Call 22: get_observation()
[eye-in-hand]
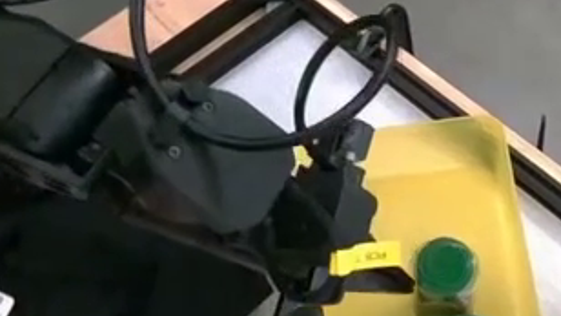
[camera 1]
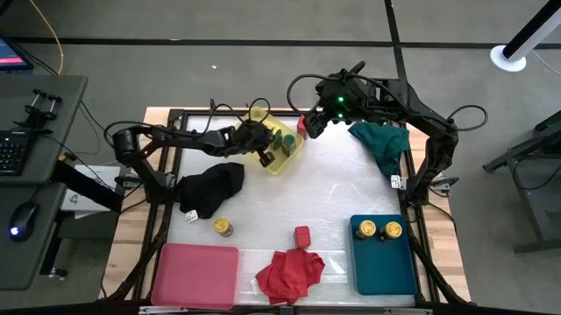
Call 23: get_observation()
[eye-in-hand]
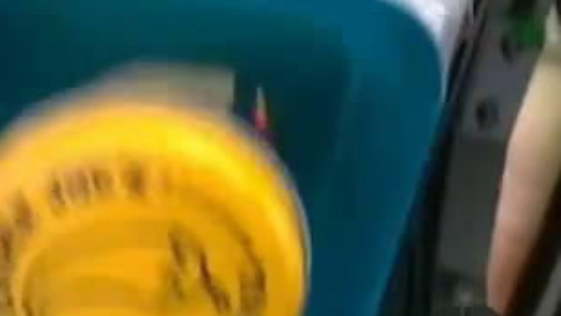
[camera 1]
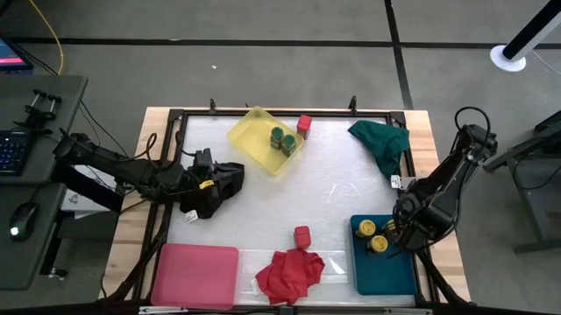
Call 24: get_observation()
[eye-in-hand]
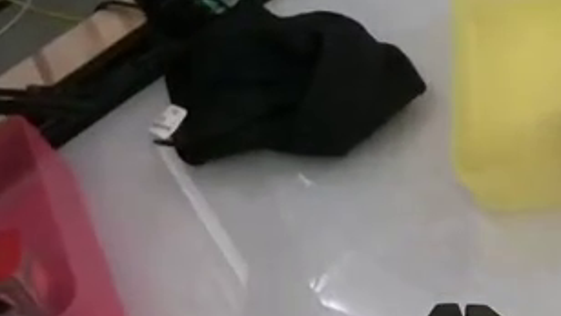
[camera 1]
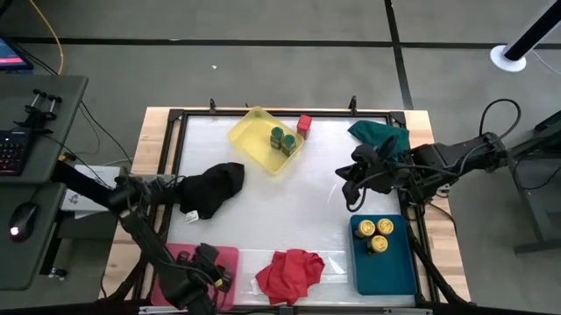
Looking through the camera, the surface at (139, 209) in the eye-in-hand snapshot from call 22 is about 33 cm away.
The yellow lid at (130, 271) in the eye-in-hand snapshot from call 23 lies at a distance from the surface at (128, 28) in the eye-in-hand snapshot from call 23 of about 12 cm.
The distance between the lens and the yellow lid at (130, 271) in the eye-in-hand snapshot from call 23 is 9 cm.
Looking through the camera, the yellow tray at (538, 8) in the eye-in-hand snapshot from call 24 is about 53 cm away.
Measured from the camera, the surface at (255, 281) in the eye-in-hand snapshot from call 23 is 9 cm away.
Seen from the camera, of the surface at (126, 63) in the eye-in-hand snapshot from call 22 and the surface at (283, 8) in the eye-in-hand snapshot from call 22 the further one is the surface at (283, 8) in the eye-in-hand snapshot from call 22.
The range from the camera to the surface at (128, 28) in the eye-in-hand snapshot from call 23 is 19 cm.
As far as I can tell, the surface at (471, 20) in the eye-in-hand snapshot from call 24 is 55 cm from the camera.
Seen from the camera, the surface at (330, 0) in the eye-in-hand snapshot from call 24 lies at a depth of 66 cm.
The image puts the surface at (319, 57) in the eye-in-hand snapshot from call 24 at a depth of 50 cm.
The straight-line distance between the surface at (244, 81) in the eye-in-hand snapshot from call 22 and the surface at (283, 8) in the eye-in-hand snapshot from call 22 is 10 cm.
